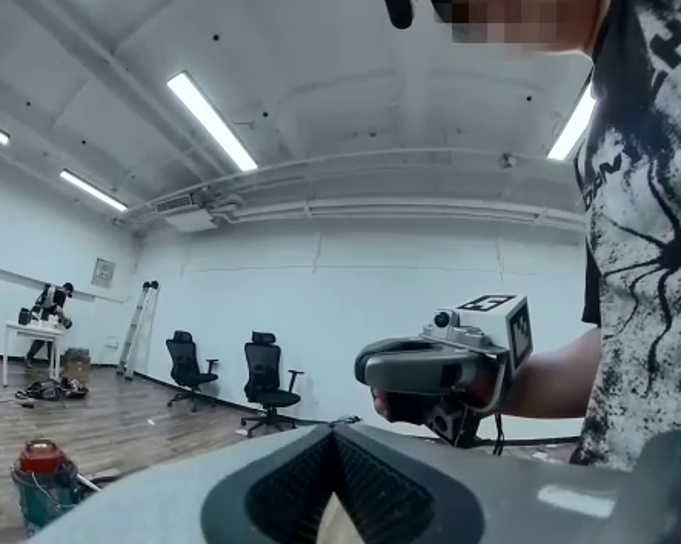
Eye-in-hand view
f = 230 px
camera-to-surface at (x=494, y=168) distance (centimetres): 276
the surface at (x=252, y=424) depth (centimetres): 231
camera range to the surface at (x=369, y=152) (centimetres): 239
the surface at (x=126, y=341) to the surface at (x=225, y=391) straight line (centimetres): 245
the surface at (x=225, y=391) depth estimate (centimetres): 292
